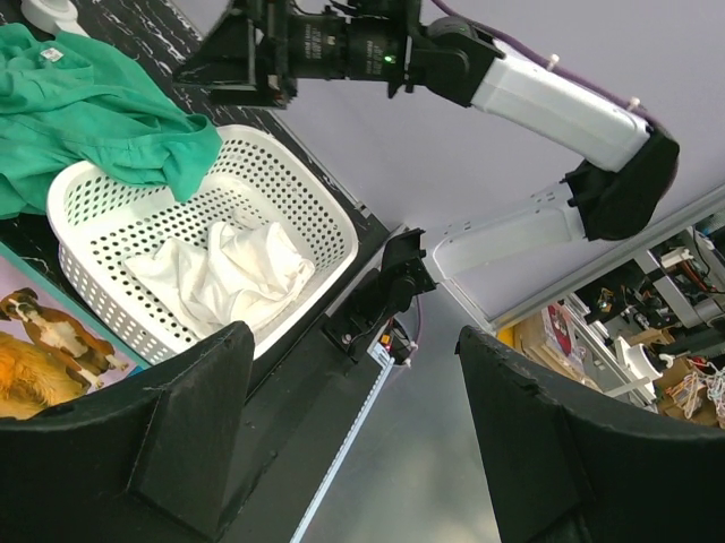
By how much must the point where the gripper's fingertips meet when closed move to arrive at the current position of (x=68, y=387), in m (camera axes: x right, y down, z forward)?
(-0.246, 0.075, 0.216)

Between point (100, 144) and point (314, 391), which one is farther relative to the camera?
point (314, 391)

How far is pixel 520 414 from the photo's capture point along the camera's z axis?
96 mm

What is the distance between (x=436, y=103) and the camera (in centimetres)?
81.1

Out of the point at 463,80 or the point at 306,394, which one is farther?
the point at 306,394

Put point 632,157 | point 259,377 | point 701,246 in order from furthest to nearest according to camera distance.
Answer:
point 701,246
point 259,377
point 632,157

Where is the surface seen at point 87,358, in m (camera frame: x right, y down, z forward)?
(-0.245, 0.073, 0.388)

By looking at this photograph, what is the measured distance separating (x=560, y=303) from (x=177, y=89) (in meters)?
1.00

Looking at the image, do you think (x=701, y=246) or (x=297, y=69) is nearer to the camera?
(x=297, y=69)

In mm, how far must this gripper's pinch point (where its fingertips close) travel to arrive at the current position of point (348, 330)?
479

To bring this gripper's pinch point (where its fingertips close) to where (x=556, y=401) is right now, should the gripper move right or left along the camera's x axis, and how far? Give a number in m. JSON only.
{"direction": "right", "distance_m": 0.039}

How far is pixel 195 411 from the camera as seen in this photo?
95mm

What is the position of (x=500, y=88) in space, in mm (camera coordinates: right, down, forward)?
(127, -174, 408)

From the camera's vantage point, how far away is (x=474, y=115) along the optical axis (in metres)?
0.80

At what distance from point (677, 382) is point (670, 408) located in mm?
253

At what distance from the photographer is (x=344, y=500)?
48.3 cm

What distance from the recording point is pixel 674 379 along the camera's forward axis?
374.0cm

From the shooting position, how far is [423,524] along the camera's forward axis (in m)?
0.53

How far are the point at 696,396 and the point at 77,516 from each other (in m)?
4.68

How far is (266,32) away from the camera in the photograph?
381 mm

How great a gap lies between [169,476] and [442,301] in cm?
81.0

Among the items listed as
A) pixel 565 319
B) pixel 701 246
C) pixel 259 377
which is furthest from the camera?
pixel 565 319

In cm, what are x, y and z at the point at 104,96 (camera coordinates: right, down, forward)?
(-26.5, -18.3, 44.5)

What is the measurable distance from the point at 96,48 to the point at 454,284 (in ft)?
2.36

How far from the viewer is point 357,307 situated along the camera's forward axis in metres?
0.65

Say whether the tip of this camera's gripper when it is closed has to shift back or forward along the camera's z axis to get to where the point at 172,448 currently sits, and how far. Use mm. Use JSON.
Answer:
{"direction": "back", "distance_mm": 66}

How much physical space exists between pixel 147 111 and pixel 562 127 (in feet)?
1.39
